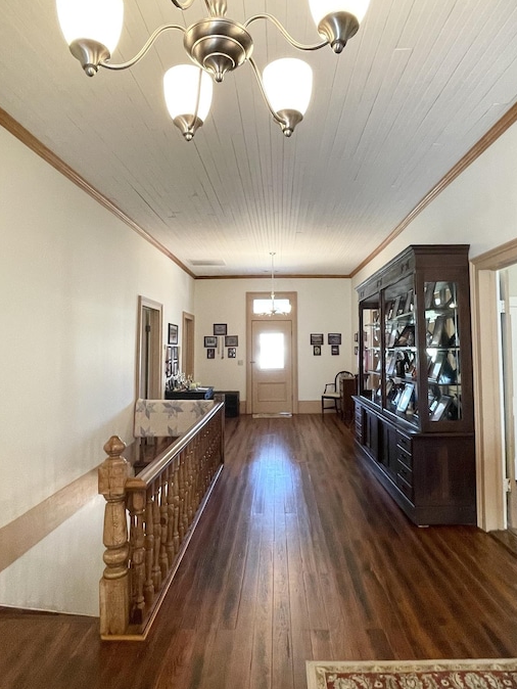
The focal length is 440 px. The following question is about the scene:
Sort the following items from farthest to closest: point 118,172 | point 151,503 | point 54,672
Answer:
point 118,172, point 151,503, point 54,672

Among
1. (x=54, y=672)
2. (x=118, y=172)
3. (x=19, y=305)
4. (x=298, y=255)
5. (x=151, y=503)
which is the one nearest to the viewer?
(x=54, y=672)

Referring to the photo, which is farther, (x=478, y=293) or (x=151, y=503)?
(x=478, y=293)

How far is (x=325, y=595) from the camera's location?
276cm

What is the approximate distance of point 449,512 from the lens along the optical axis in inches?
150

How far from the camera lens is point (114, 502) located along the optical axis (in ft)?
7.60

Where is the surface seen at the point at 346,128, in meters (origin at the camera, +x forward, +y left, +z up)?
(3.23, -0.67, 1.64)

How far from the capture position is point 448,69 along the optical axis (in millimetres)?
2503

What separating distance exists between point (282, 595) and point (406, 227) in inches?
185

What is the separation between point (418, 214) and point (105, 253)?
3.73 m

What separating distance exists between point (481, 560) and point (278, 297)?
7.61 meters

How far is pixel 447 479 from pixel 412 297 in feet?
5.54

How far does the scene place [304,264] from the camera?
8.88 m

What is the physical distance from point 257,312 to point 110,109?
7.38 metres

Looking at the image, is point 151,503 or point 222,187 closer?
point 151,503

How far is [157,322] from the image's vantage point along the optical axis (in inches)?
291

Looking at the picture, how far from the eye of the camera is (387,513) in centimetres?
409

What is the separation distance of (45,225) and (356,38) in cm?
283

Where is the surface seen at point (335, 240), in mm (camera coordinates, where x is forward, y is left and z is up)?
(6865, -1220, 1651)

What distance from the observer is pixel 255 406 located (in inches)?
399

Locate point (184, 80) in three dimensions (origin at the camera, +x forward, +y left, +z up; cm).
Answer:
(162, 28, 100)

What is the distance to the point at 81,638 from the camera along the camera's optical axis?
2307mm

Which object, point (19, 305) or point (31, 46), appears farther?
point (19, 305)
